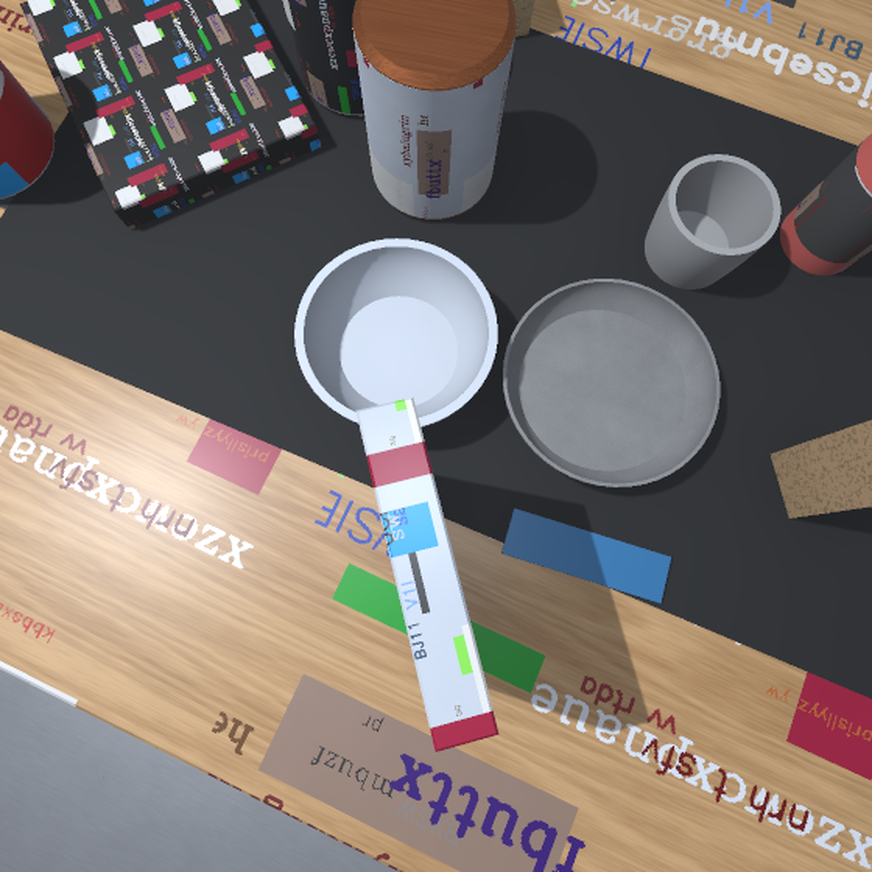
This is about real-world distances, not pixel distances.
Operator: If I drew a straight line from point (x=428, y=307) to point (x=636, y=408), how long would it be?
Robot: 13.1 cm
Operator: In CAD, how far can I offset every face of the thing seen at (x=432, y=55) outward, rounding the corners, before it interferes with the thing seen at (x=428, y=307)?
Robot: 3.3 cm
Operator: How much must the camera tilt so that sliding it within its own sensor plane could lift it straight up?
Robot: 78°
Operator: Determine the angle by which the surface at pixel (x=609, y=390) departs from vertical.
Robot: 90°
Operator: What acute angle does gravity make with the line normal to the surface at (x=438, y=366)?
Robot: 0°
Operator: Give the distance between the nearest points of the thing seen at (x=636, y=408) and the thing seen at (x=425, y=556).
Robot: 5.5 cm
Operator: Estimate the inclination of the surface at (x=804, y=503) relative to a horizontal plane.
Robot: 90°
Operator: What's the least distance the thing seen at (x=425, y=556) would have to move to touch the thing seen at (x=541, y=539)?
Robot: 3.2 cm
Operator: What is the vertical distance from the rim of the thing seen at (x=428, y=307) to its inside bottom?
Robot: 3.0 cm
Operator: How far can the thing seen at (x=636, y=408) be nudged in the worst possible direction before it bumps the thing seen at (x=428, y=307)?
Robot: 1.0 cm
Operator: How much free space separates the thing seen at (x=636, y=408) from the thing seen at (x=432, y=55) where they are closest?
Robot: 7.6 cm
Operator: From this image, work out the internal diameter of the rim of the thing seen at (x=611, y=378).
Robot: 11.4 cm
